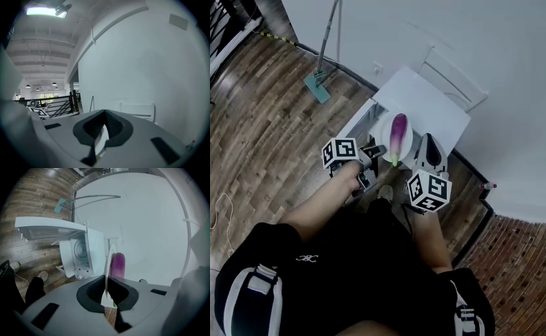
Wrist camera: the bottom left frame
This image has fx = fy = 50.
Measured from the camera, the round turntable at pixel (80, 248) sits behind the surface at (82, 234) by 0.15 meters.
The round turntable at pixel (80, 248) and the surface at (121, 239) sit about 0.46 meters from each other.
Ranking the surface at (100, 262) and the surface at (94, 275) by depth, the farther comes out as the surface at (100, 262).
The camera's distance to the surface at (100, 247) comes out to 0.47 meters.
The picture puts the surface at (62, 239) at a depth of 0.34 meters.
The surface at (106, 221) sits 0.56 meters from the camera.
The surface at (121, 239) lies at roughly 0.55 meters from the camera.
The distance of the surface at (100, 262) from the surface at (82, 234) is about 0.29 meters.
